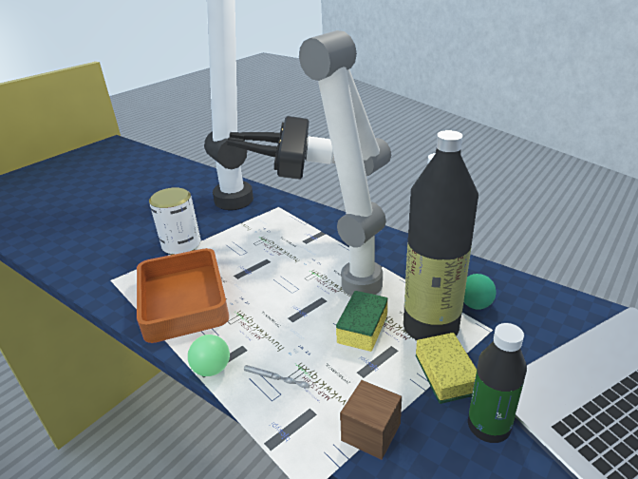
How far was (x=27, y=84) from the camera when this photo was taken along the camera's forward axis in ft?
4.235

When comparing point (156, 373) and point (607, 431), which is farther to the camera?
point (156, 373)

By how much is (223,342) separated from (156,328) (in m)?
0.126

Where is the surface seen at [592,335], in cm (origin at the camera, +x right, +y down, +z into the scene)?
(40.5, 14.3, 70.0)

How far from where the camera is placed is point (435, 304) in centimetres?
68.0

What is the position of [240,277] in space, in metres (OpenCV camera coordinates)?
(-0.139, 0.069, 0.887)

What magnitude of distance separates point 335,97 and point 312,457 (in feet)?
1.525

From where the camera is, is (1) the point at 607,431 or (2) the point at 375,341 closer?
(1) the point at 607,431

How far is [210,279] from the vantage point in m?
0.882

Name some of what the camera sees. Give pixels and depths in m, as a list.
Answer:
- sponge (446, 367): 0.642 m
- bottle (440, 241): 0.623 m

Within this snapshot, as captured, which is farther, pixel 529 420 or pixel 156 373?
pixel 156 373

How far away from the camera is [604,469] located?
53.0cm

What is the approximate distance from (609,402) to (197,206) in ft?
2.855

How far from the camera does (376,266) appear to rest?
2.738ft

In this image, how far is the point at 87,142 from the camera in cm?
145.9

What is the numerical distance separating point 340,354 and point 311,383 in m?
0.066

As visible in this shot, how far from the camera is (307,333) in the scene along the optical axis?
759 millimetres

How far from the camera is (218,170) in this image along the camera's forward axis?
1.068 meters
